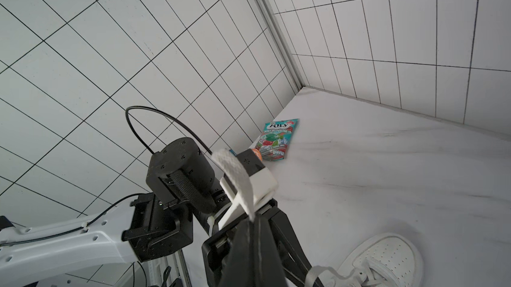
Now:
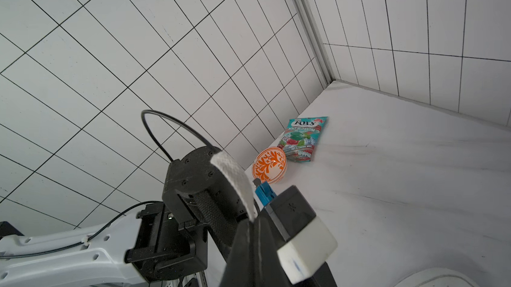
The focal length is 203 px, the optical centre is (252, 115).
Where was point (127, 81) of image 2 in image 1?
[109, 91]
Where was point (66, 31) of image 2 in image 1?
[50, 46]
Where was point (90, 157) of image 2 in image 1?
[72, 165]
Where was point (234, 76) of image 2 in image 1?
[211, 85]
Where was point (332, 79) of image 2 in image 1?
[302, 85]
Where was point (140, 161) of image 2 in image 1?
[122, 169]
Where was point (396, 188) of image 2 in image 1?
[353, 175]
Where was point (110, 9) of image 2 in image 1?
[93, 26]
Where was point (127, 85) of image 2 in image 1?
[109, 95]
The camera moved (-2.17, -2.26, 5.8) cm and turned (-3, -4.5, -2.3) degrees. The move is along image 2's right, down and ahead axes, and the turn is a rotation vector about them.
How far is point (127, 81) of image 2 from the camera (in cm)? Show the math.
Match in image 1: (109, 91)
Lens distortion: small
Corrected for the turn = (109, 91) rotated by (3, 4.5, 2.3) degrees = (132, 76)
Disparity in x = 132 - 127 = 5 px, too small to triangulate
Depth by eye ≈ 51.1 cm
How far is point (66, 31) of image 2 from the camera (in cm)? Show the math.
Match in image 1: (50, 46)
Lens distortion: small, but non-square pixels can throw off triangulation
Depth by eye ≈ 43.2 cm
